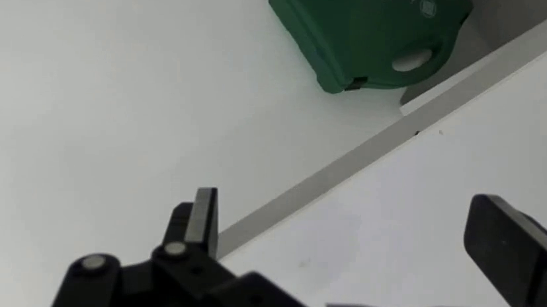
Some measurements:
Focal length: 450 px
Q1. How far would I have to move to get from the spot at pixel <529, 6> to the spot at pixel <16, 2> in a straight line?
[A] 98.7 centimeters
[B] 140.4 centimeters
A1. [A] 98.7 centimeters

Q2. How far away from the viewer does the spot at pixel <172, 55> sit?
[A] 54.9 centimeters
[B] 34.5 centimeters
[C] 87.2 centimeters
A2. [C] 87.2 centimeters

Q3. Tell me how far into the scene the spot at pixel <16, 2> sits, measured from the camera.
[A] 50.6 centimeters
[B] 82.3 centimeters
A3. [B] 82.3 centimeters

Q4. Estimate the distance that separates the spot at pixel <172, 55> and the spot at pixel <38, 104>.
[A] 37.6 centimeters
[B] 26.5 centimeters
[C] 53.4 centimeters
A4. [B] 26.5 centimeters

